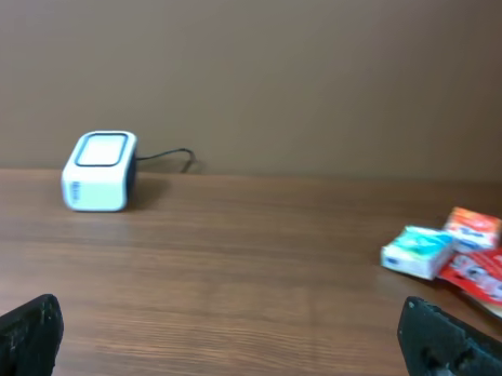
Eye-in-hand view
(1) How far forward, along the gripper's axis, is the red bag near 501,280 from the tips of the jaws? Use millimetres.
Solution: 182 mm.
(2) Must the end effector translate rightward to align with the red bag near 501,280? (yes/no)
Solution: Yes.
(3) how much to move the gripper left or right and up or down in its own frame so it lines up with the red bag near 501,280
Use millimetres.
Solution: Right 246 mm and down 141 mm.
